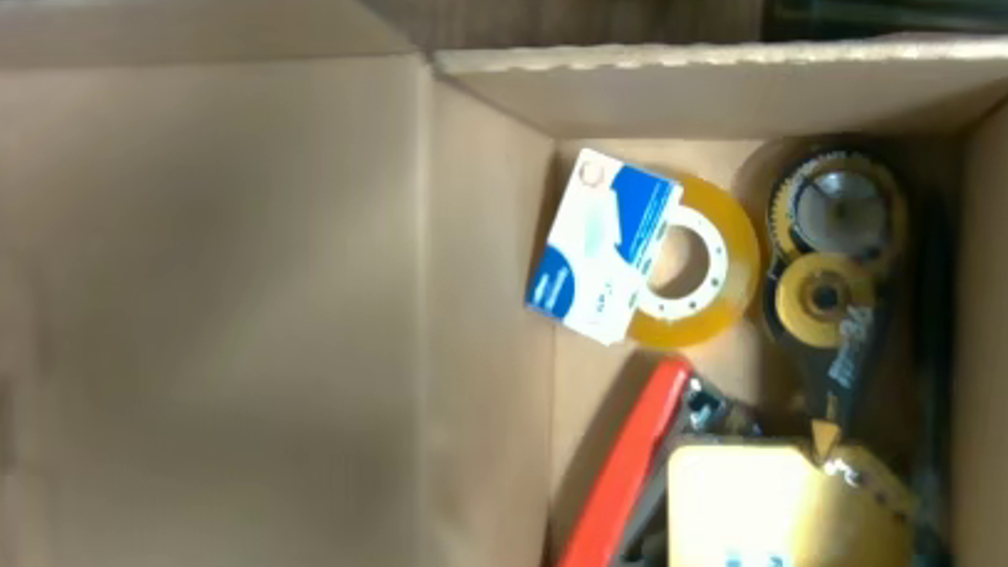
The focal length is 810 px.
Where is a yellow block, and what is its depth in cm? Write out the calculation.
Pixel: (791, 548)
Edge pixels: (669, 562), (907, 562)
Size in pixels = 907 − 669 = 238 px
True size ≈ 7.2 cm
Depth = focal length × true size ÷ size in pixels = 810 × 7.2 ÷ 238 = 24.5 cm
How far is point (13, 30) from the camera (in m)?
0.185
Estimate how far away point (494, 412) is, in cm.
23.3
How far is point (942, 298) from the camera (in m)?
0.238
